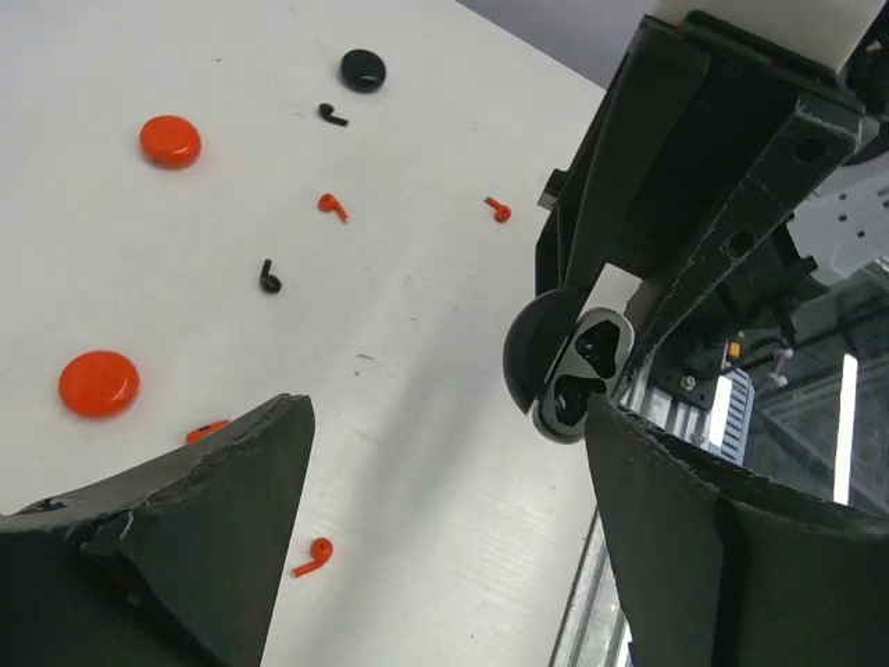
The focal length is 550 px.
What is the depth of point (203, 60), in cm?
53.4
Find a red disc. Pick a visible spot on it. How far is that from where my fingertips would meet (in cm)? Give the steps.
Where the fingertips would meet: pixel (445, 405), depth ≈ 14.9 cm
Red disc: pixel (100, 382), depth ≈ 37.6 cm
Forward = object depth - fingertip depth = 37.6 - 14.9 = 22.7 cm
Right of the fingertips ≈ -24.0 cm
Down from the fingertips ≈ 1.3 cm
Total distance = √(forward² + right² + down²) = √(22.7² + (-24.0)² + 1.3²) = 33.1 cm
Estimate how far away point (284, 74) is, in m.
0.56
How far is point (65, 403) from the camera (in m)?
0.37
